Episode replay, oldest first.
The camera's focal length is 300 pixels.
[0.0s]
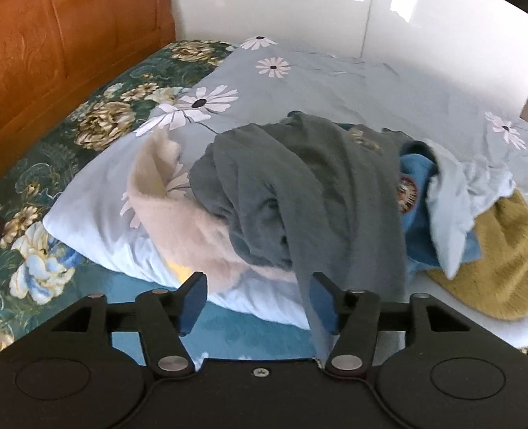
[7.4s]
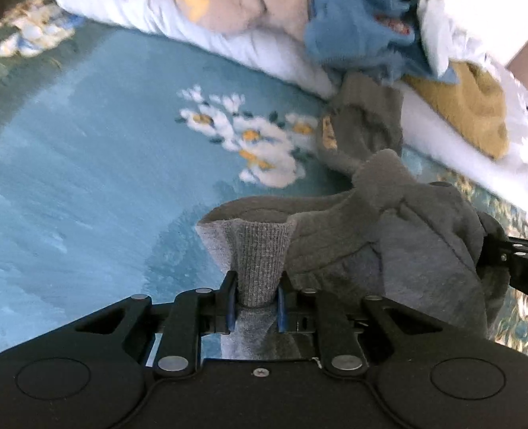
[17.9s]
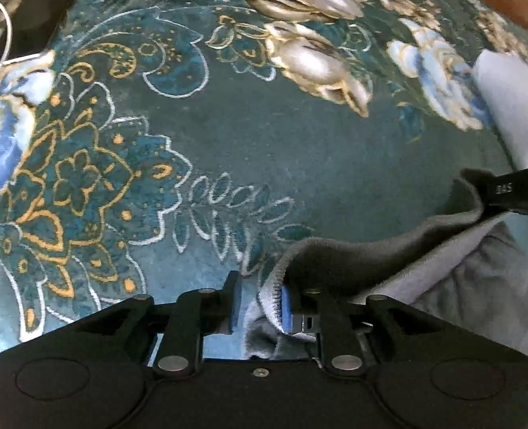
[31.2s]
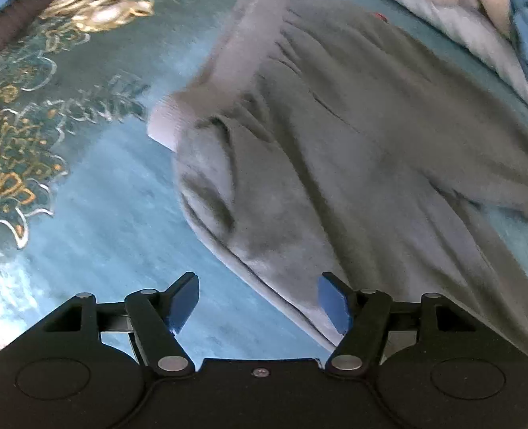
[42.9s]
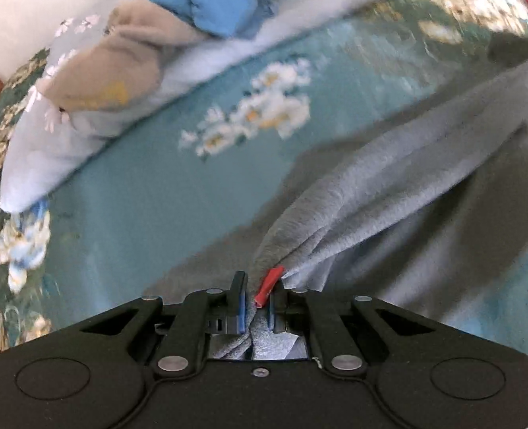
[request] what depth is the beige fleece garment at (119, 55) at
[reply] 0.354 m.
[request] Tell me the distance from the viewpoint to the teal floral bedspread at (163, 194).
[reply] 0.366 m.
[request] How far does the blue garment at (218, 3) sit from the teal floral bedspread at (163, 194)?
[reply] 0.284 m.
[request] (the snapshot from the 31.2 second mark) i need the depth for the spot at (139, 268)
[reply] 0.212 m.
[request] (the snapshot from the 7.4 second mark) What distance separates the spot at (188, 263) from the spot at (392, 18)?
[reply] 0.436 m.
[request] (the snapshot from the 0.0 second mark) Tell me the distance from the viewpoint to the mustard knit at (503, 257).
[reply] 0.382 m.
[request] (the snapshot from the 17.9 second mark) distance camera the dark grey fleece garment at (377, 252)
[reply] 0.164 m.
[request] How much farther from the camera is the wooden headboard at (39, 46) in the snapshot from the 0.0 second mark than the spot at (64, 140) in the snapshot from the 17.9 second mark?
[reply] 0.402 m.
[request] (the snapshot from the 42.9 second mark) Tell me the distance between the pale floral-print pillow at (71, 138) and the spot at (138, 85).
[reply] 0.142 m.
